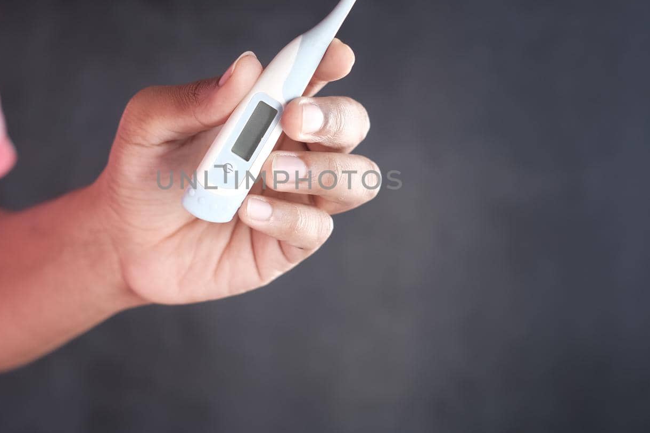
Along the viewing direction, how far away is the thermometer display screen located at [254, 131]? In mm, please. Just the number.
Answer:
275
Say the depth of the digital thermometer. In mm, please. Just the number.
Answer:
276
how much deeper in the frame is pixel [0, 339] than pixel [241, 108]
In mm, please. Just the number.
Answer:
69
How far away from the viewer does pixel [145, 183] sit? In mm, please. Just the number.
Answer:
295
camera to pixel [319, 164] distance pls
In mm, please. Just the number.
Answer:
276
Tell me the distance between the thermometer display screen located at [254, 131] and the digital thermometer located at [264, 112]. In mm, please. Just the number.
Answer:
8
